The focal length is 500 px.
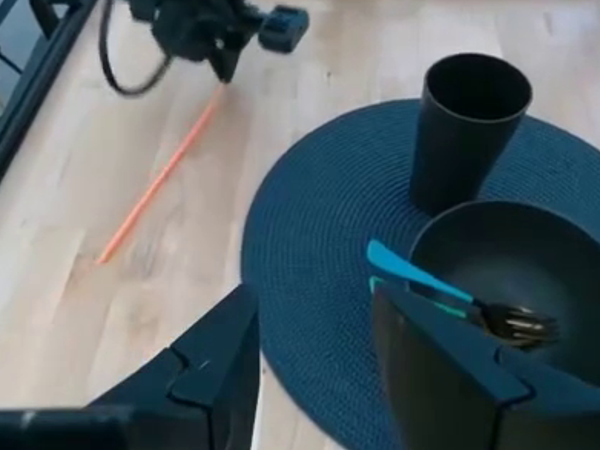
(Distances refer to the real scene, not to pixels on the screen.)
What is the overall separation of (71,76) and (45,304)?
0.31 m

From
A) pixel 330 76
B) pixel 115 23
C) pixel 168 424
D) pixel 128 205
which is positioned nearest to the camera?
pixel 168 424

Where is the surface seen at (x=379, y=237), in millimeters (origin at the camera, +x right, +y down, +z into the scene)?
(71, 11, 457)

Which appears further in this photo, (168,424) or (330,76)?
(330,76)

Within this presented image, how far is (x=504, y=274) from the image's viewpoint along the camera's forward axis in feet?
1.35

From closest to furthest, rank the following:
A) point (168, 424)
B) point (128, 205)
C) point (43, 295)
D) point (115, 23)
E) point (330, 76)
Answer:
1. point (168, 424)
2. point (43, 295)
3. point (128, 205)
4. point (330, 76)
5. point (115, 23)

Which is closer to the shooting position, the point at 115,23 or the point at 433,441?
the point at 433,441

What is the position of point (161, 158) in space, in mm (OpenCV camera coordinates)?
(-146, -70, 515)

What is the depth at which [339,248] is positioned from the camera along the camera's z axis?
452 millimetres

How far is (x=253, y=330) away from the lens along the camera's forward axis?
0.09 m

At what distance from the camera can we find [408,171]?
0.50 m

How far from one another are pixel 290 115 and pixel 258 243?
0.17 m

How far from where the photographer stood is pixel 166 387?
0.06 meters

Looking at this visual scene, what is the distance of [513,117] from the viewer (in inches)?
13.82

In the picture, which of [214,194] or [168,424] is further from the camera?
[214,194]

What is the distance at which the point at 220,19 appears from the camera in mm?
451

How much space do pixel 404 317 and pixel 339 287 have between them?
13.51 inches

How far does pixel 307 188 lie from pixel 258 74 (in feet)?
0.60

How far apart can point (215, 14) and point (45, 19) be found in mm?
369

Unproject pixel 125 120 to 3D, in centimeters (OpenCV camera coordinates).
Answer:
(-19.9, -11.8, 54.8)

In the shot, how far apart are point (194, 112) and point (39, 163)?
0.18 metres

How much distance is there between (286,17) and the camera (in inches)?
18.39

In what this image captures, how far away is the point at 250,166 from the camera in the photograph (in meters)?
0.51
